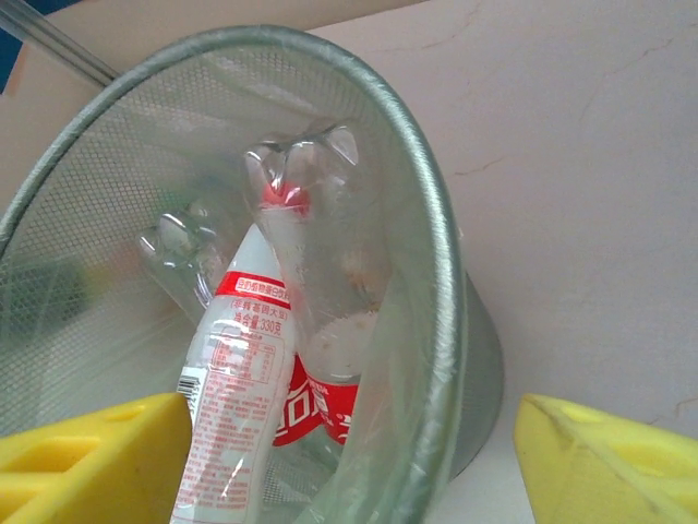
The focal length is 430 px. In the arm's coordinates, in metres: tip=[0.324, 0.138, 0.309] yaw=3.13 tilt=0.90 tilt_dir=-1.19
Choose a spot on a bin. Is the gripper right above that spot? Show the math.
Bin: at (93, 338)
Going straight down, the gripper lands at: (391, 415)
Error right in the image ≈ -0.216 m
Error up in the image ≈ 0.043 m
Image right, in the arm's axes = (cos(yaw), sin(yaw)) = (cos(3.13), sin(3.13)) = (-1.000, 0.012)
Image up, in the arm's axes = (-sin(yaw), cos(yaw)) = (-0.012, -1.000)
Move = error right · image right + error up · image up = -0.216 · (-1.000, 0.012) + 0.043 · (-0.012, -1.000) = (0.215, -0.046) m
New position = tip + move = (0.324, 0.138) + (0.215, -0.046) = (0.539, 0.092) m
Length of the move = √(0.215² + (-0.046)²) = 0.220 m
Lined up (within 0.02 m)? 0.220 ≥ 0.02, so no
